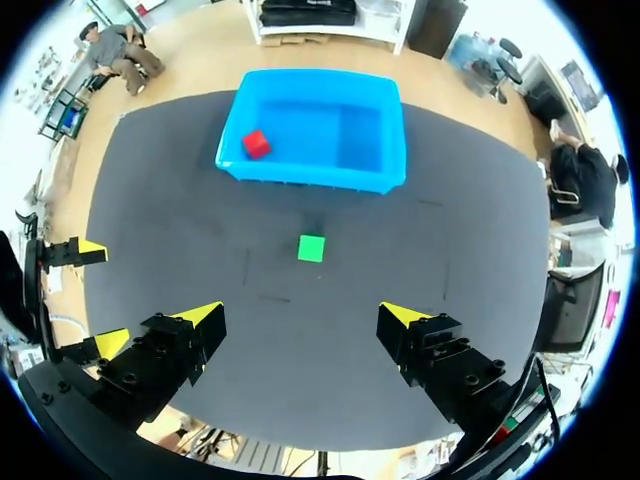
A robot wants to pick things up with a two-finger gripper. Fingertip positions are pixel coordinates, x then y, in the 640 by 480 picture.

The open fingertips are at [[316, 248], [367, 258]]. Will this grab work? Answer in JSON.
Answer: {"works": false, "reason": "finger_hits_object"}

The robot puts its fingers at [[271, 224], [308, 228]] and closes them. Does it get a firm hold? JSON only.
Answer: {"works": false, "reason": "slips"}

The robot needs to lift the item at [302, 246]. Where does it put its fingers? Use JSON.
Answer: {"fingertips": [[293, 245], [331, 251]]}

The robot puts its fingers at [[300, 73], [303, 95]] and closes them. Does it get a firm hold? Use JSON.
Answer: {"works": true}

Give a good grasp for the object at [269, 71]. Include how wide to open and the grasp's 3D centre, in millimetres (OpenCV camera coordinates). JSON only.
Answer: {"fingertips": [[302, 197], [307, 158]], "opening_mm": 52, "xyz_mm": [-4, -68, 253]}

